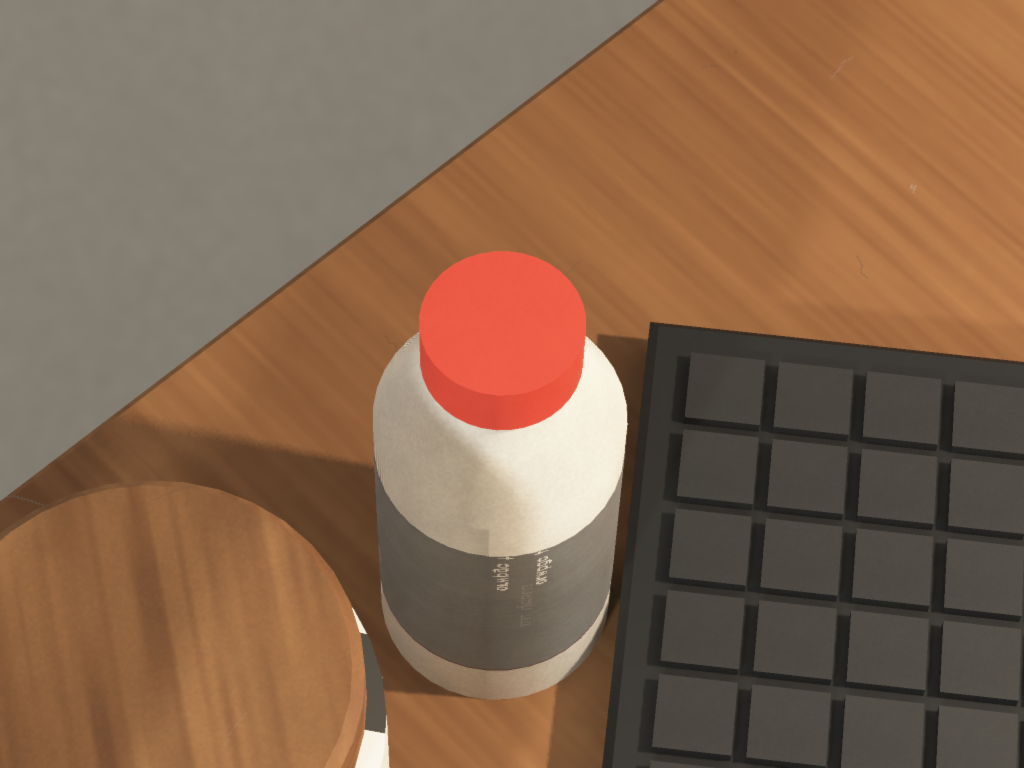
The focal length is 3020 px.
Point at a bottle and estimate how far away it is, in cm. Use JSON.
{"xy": [498, 480], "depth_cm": 55.4}
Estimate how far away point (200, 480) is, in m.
0.654
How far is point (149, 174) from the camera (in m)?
1.521
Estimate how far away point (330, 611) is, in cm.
49.3
